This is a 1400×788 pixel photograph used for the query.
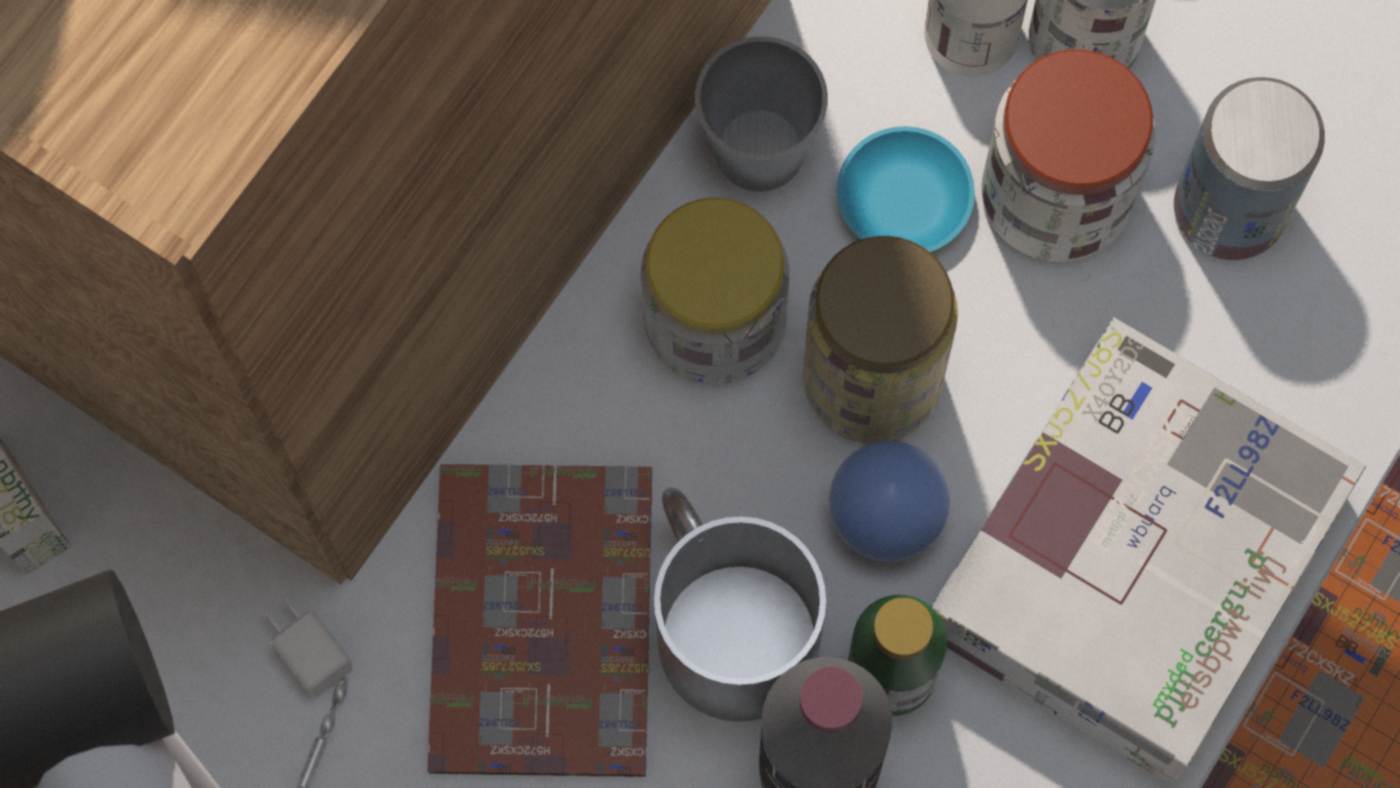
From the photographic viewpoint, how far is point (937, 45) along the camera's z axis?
178.0 cm

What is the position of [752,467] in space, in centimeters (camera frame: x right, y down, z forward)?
(3.0, 4.1, 173.0)

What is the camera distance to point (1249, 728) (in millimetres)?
2526

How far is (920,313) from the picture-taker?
1.606 m

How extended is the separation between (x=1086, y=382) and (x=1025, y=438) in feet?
0.226

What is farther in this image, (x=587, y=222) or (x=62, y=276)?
(x=587, y=222)

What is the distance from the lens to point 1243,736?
8.282ft

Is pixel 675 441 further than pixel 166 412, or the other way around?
pixel 675 441

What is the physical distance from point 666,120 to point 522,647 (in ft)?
1.023

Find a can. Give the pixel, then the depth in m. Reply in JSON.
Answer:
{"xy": [1248, 167], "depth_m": 1.650}

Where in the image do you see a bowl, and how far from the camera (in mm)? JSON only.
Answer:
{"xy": [906, 187], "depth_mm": 1774}

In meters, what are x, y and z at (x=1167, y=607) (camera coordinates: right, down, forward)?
(0.250, 0.114, 1.642)

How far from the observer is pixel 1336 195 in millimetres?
1775

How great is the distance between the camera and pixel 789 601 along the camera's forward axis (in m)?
1.704

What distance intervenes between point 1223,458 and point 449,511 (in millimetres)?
428

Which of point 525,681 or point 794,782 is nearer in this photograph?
point 794,782

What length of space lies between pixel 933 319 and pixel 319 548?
349mm

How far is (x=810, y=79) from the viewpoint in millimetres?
1726

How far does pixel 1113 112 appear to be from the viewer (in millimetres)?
1663
